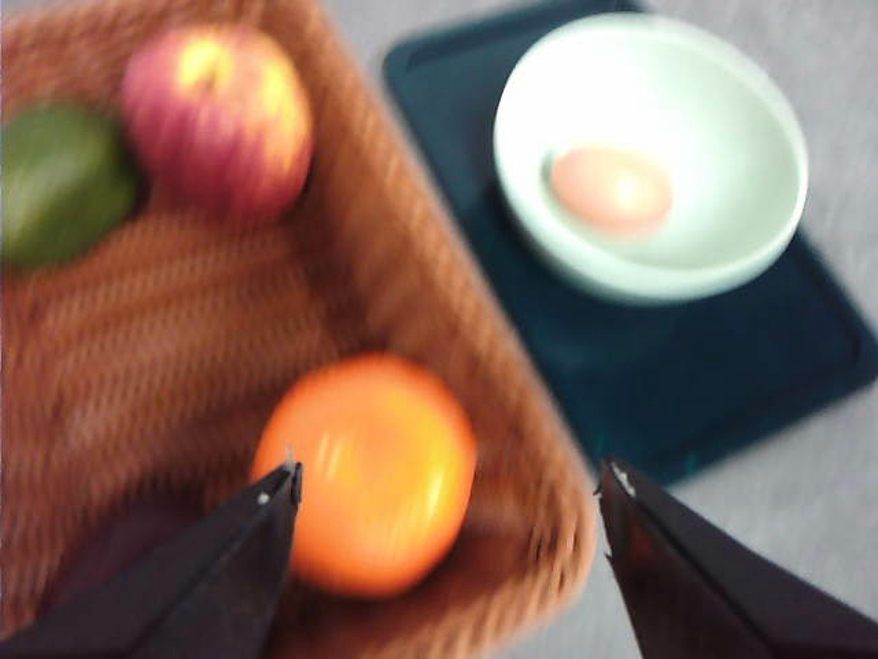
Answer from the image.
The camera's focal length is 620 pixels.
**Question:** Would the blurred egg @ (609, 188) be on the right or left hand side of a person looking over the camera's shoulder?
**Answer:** right

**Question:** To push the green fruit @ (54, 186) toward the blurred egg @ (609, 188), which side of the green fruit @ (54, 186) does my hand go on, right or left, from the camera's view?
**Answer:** left

